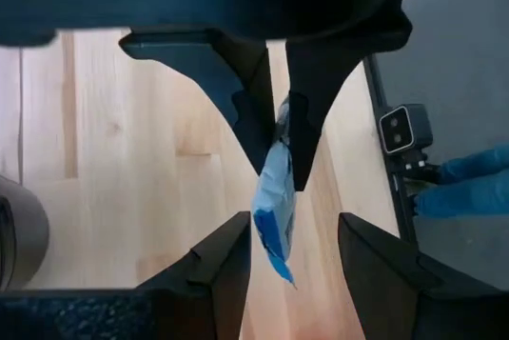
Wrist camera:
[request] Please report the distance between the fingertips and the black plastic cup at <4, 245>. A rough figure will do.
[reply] That's about 7 in.
